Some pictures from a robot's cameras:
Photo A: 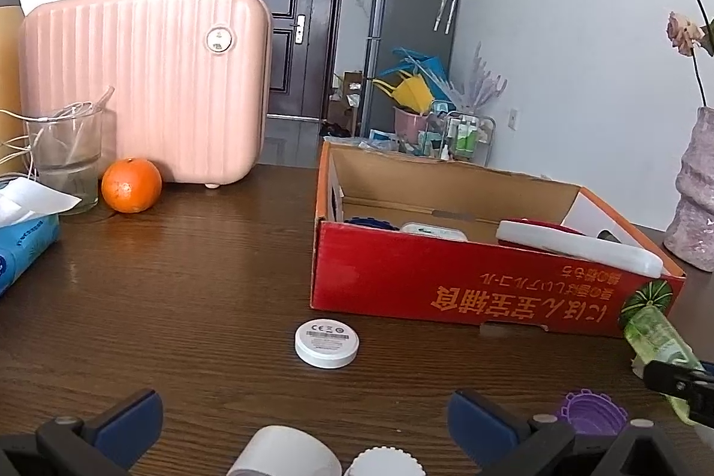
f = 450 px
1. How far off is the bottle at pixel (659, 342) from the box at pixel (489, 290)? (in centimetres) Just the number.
13.1
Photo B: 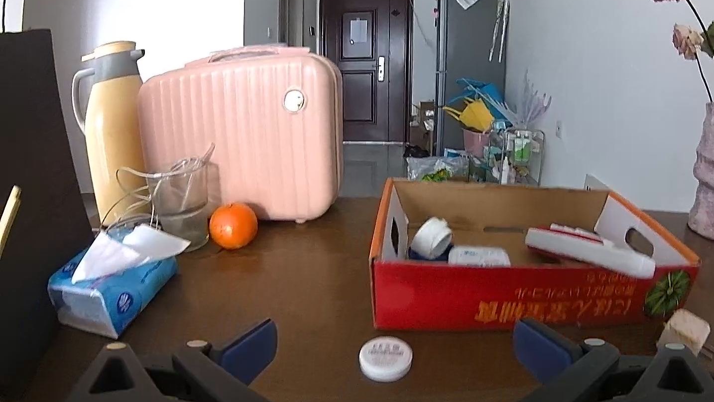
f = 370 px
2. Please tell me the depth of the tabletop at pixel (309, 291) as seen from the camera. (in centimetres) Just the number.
36.9
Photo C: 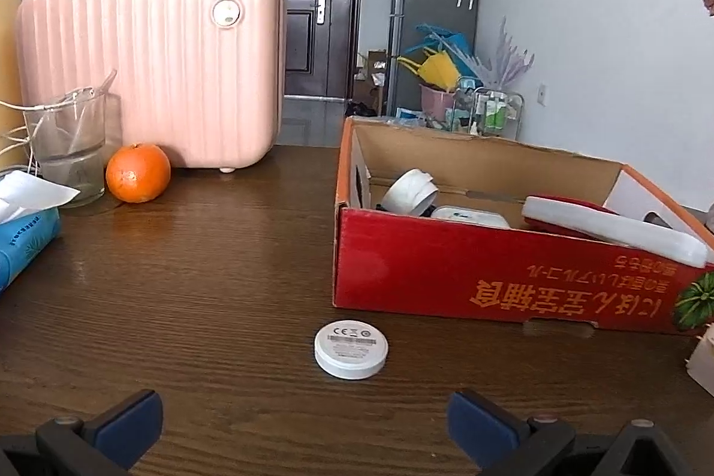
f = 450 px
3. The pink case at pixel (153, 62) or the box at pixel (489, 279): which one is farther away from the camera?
pink case
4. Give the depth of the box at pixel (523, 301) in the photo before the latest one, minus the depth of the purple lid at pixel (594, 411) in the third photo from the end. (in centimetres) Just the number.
7.2
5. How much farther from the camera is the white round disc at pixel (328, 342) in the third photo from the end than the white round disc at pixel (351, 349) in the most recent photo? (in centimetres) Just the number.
3.8
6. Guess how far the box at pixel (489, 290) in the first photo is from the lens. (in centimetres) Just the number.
30.2
